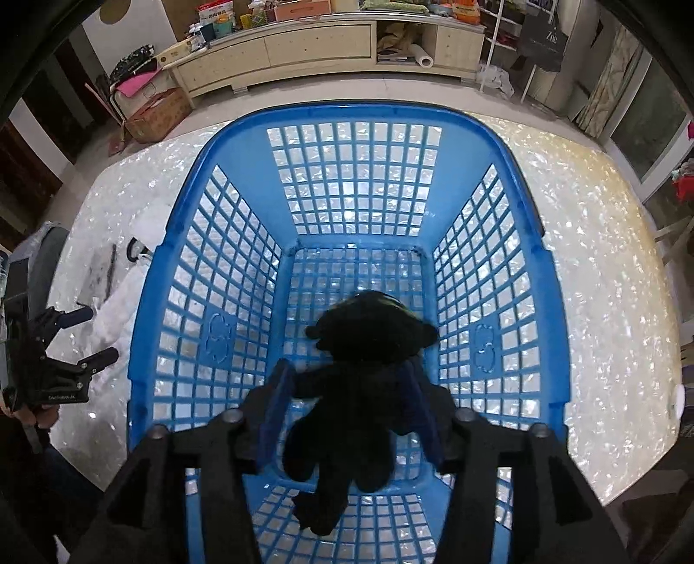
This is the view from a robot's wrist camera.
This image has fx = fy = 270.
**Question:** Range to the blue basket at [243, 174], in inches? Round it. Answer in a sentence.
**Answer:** The blue basket at [243, 174] lies at roughly 6 in from the camera.

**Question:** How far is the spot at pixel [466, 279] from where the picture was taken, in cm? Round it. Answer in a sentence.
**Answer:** Looking through the camera, the spot at pixel [466, 279] is about 17 cm away.

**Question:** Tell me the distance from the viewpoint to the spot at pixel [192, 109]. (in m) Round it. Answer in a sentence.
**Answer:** The depth of the spot at pixel [192, 109] is 1.13 m.

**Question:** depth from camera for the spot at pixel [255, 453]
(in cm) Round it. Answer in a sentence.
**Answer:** The camera is separated from the spot at pixel [255, 453] by 6 cm.

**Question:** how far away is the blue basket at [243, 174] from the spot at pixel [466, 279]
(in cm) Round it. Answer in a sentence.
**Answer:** The blue basket at [243, 174] lies at a distance from the spot at pixel [466, 279] of about 17 cm.

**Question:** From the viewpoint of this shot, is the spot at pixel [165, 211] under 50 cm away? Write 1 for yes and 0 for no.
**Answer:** 1

